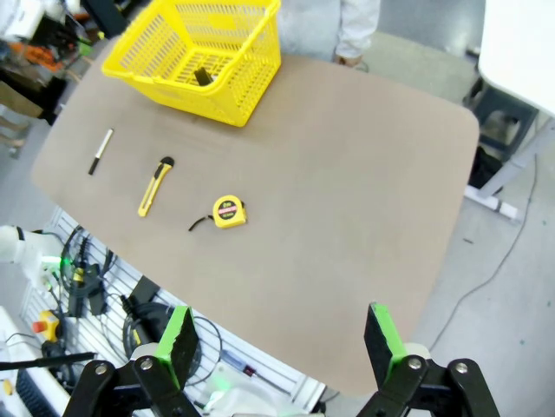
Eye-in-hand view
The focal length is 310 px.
Prompt: Which one is less deep in the scene, the surface at (8,208) or the surface at (282,332)?
Response: The surface at (282,332) is closest.

Prompt: Range to the surface at (212,162)?
Response: The camera is 65.0 cm from the surface at (212,162).

Prompt: Depth to the surface at (192,115), please.
Response: Close to 69.8 cm.

Prompt: Say the depth of the surface at (538,190).
Response: Somewhere near 126.4 cm.

Prompt: What's the distance to the surface at (486,95) from the camera position?
Response: Roughly 107.4 cm from the viewpoint.

Prompt: What's the range from the camera to the surface at (533,294)?
Response: That's 115.9 cm.

Prompt: What's the length of the vector from the surface at (486,95) to the surface at (538,190)?
Response: Around 65.7 cm, point to point.

